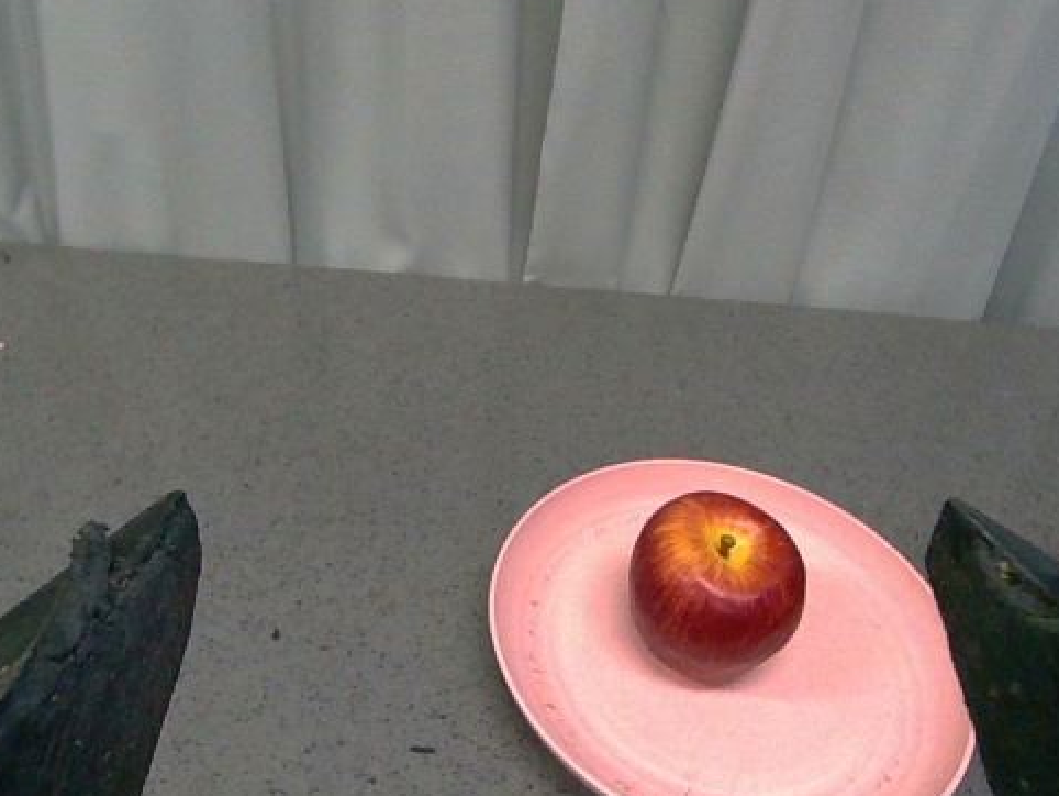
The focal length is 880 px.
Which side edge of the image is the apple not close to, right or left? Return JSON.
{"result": "left"}
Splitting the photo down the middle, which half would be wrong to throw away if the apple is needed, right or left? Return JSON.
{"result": "right"}
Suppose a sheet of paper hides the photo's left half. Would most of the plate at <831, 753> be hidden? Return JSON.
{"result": "no"}
